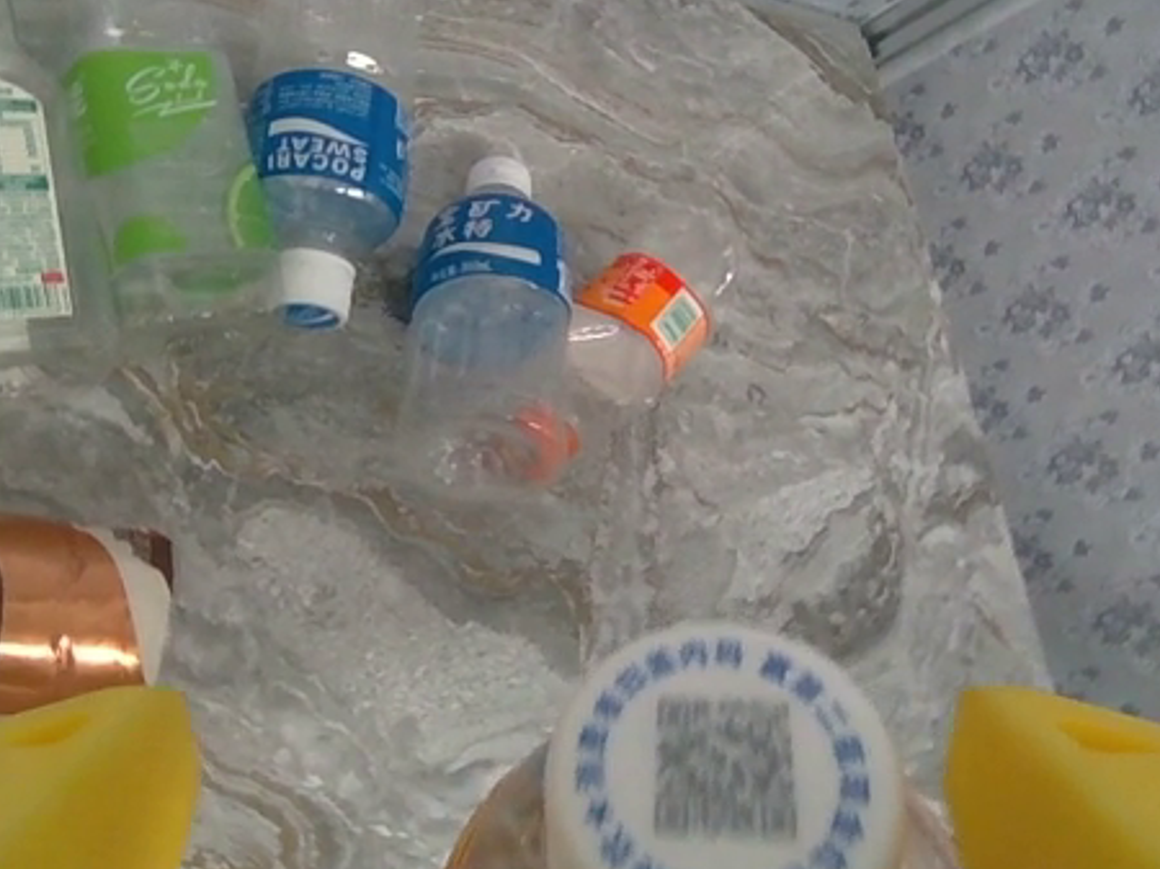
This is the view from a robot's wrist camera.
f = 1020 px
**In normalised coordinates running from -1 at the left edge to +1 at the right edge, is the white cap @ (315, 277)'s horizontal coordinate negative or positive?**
negative

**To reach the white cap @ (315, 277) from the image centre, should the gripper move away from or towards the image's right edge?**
away from

